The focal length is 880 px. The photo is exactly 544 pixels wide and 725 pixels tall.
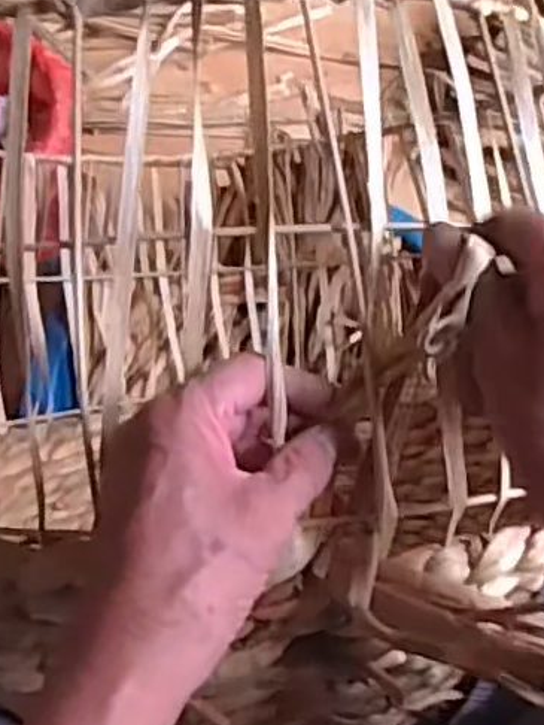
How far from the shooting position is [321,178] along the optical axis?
0.865m

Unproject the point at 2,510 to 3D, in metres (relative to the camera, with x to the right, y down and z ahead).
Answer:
(-0.226, 0.124, 0.735)

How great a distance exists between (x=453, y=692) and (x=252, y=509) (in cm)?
19.4

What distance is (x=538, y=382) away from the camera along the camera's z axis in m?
0.311

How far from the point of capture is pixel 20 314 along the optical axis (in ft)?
2.558

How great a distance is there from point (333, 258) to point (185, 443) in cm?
57.6

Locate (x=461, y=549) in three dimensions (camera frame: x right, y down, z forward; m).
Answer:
(0.085, 0.084, 0.404)

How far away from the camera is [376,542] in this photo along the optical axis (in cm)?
37.1

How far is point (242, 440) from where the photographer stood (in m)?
0.374

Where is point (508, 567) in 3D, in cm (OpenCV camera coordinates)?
(10.9, 9.4, 41.3)

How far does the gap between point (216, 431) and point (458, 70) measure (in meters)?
0.201

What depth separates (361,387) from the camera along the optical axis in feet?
1.215

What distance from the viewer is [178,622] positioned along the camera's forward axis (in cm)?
29.3

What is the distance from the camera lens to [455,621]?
0.361 meters

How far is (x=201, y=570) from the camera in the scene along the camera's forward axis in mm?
302
